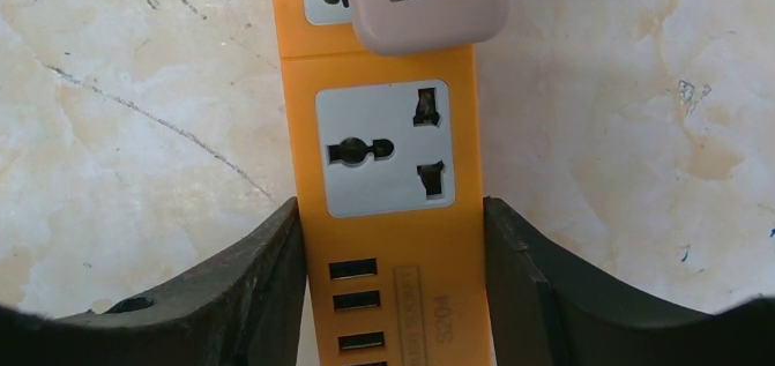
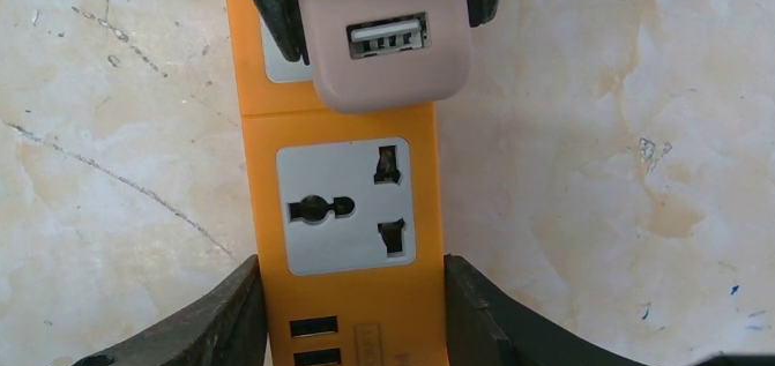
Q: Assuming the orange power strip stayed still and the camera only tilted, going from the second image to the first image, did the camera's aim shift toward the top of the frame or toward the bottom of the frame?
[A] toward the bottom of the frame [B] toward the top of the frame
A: [A] toward the bottom of the frame
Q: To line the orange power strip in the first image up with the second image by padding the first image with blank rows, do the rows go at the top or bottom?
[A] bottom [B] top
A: [B] top
